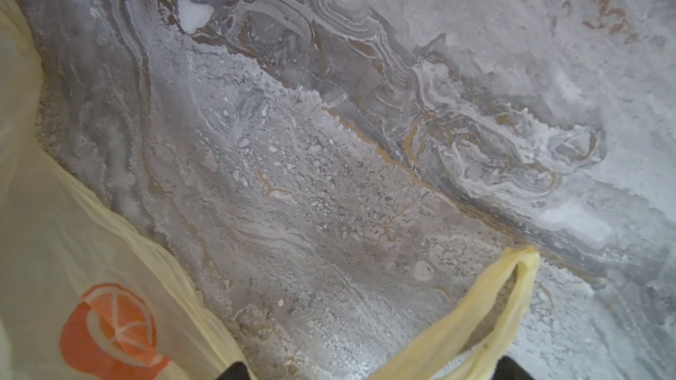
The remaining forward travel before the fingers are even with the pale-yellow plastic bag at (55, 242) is 6 centimeters.
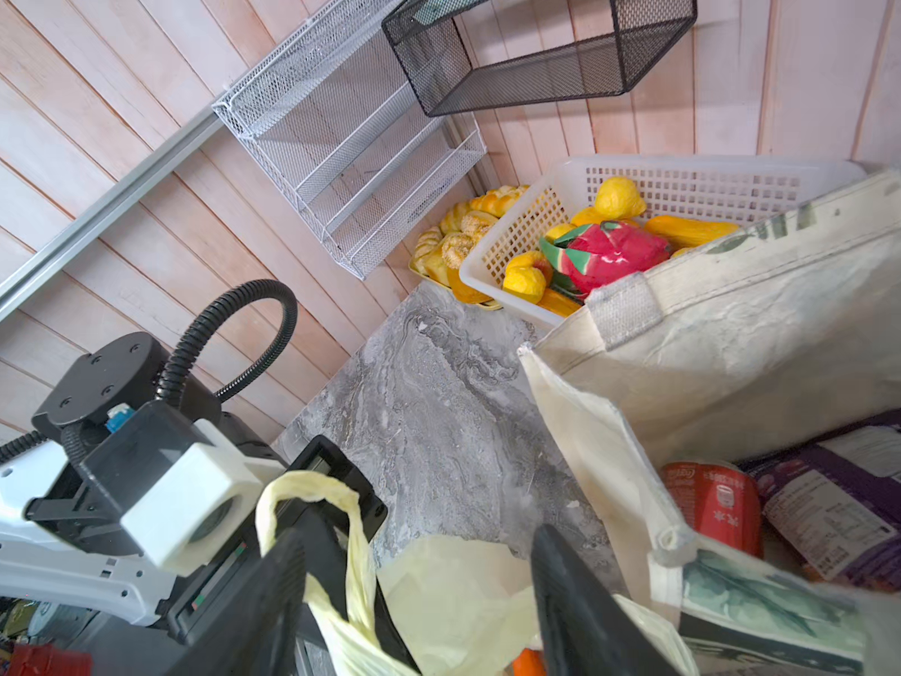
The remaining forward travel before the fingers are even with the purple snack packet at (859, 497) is 12 centimeters.
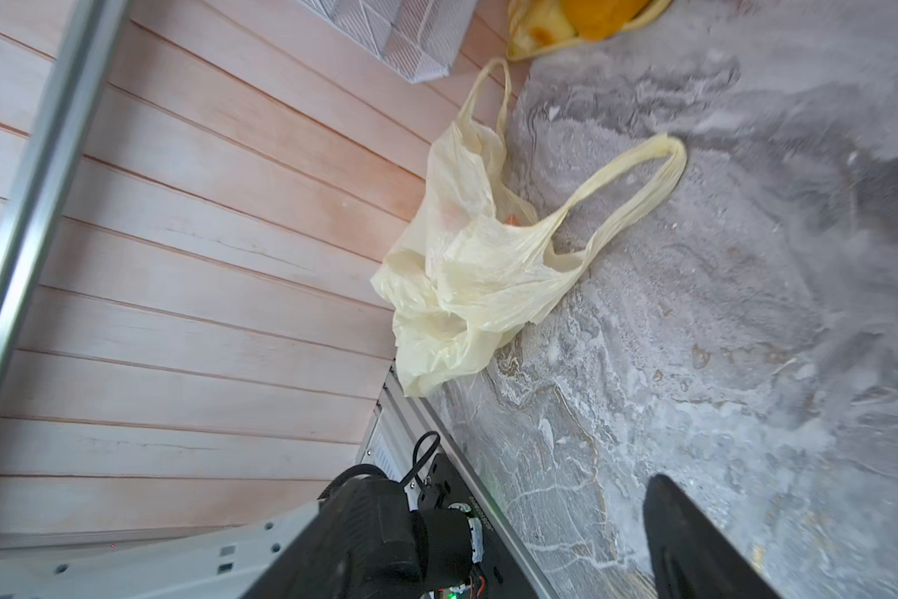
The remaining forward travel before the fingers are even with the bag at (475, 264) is 29 centimeters.
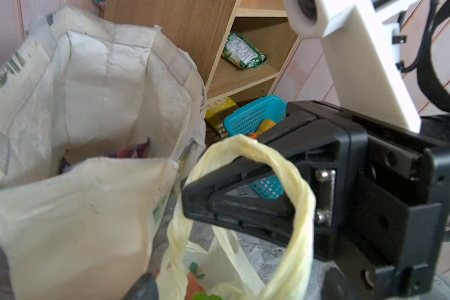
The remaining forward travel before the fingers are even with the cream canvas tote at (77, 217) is 11 centimeters.
